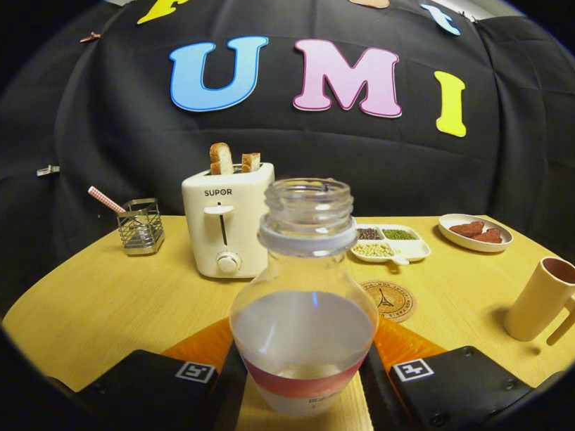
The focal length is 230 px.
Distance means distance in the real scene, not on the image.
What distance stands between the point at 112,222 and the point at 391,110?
39.34 inches

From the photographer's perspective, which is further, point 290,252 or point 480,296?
point 480,296

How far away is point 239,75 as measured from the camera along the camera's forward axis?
540mm

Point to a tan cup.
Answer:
(543, 299)

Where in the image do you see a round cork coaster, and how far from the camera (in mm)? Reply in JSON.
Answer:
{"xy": [390, 299], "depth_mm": 246}

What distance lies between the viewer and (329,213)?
0.071 m

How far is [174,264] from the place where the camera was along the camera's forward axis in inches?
13.77

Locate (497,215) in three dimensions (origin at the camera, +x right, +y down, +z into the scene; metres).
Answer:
(0.931, -0.003, 0.711)

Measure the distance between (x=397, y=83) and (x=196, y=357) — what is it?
83.9cm

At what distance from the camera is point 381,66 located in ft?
1.781

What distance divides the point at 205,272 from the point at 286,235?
28.0 cm

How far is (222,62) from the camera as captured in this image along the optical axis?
1.704 ft

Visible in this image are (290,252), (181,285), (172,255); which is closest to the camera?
(290,252)

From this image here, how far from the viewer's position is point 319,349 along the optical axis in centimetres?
7.1

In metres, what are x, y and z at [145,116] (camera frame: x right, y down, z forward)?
(-0.437, -0.341, 0.537)

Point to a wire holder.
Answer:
(139, 226)

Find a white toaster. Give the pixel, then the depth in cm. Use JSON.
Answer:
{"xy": [226, 218], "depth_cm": 27.3}

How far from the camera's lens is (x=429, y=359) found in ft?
0.199

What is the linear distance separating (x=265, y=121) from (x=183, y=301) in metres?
0.545

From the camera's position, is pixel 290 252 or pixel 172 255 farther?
pixel 172 255

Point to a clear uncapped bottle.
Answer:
(303, 306)

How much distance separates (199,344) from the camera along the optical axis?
90mm
